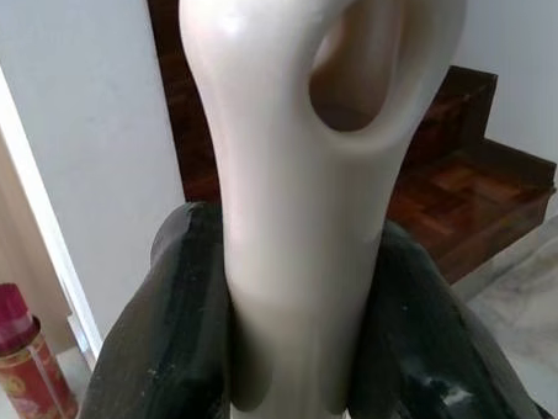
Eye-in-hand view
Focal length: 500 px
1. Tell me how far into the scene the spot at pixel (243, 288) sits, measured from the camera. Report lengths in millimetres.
Approximately 66 millimetres.
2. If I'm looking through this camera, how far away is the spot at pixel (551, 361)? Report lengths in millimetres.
Around 997 millimetres.
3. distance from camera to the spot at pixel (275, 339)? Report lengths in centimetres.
Approximately 6.8 centimetres.
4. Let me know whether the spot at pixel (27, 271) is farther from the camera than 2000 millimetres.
No
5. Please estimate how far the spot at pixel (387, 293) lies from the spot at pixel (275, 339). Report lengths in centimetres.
Straight line: 1.6 centimetres.
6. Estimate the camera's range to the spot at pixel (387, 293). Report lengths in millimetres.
Around 66 millimetres.
